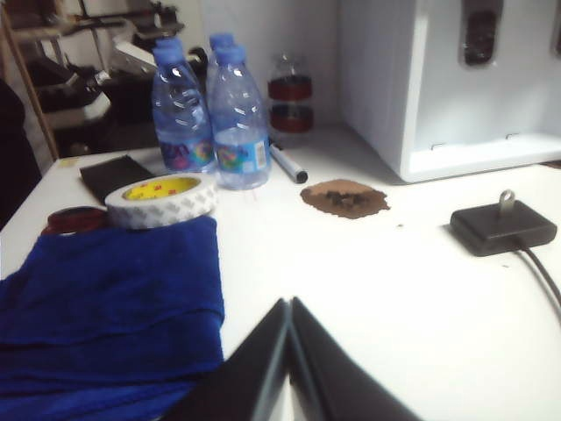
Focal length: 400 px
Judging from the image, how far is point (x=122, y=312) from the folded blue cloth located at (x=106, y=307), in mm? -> approximately 15 millimetres
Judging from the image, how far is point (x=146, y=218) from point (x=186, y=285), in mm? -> approximately 102 millimetres
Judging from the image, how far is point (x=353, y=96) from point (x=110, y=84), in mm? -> approximately 2911 millimetres
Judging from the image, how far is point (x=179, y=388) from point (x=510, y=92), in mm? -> approximately 476 millimetres
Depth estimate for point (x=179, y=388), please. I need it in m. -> approximately 0.265 metres
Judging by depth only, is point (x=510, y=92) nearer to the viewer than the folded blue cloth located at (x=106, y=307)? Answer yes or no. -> no
